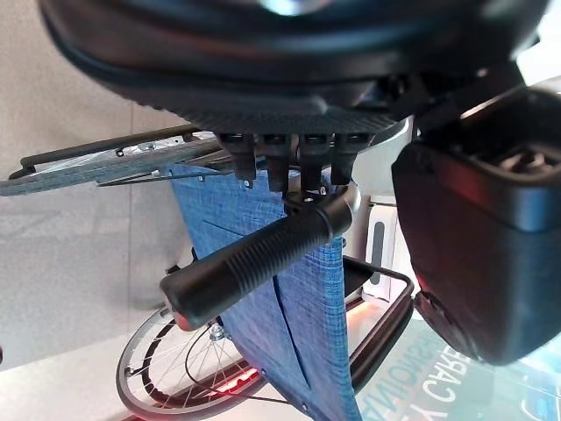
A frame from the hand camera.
Guess how far the point at (37, 282) is from the lens. Answer in mm. Tell me briefly. Answer: Its depth is about 654 millimetres.
How far away does the point at (52, 130) sit from the point where this was shot in mm? Tell me briefly. Answer: Depth: 632 millimetres.
what depth is the point at (49, 117) at
Answer in mm. Tell me briefly. Answer: About 625 millimetres.
Seen from the camera, which is farther off, the point at (81, 337) or the point at (409, 78)? Tell me briefly. Answer: I'd go with the point at (81, 337).
Please report how much more distance separates the camera from the point at (16, 402) than from the point at (543, 336). Answer in mm. Tell me briefly. Answer: Around 571 millimetres deeper.
what is distance between the point at (81, 337) and the point at (37, 282)
Answer in mm. Tell me briefly. Answer: Around 195 millimetres.
How far do you reckon the point at (16, 402) is from the point at (49, 117) in mm? Tell me briefly. Answer: Somewhere around 707 millimetres.
